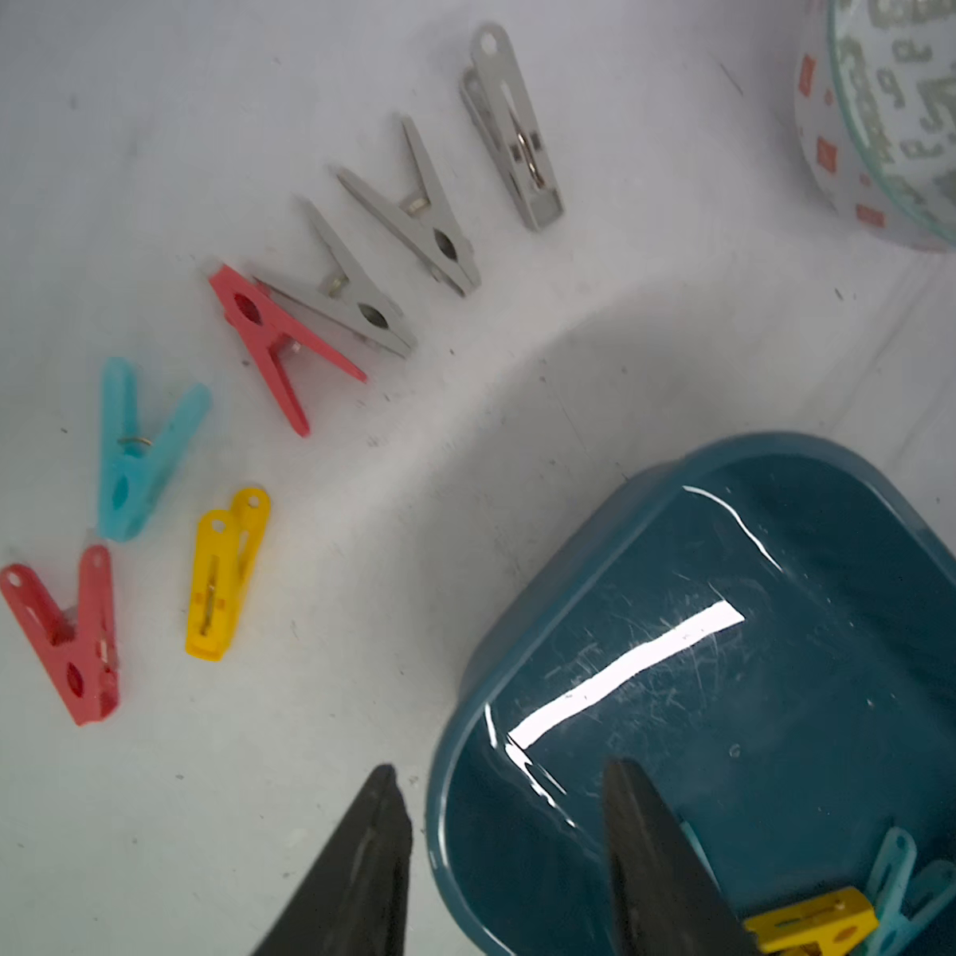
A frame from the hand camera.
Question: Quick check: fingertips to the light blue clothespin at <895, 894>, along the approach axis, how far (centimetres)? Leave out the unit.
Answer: 6.2

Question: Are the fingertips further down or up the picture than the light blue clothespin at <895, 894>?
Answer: Up.

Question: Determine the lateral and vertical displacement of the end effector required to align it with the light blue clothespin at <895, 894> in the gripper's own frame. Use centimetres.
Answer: 16.5 to the right / 15.4 down

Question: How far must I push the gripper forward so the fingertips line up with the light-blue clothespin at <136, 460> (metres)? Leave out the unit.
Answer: 0.097

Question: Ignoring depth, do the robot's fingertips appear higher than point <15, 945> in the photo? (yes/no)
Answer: Yes.

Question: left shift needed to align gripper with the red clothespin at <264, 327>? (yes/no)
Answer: Yes.

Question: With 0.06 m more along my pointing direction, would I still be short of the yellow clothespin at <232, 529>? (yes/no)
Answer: Yes.

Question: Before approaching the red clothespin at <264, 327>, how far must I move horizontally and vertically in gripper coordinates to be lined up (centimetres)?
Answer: 7.4 to the left / 5.1 up

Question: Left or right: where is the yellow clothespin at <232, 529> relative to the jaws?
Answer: left

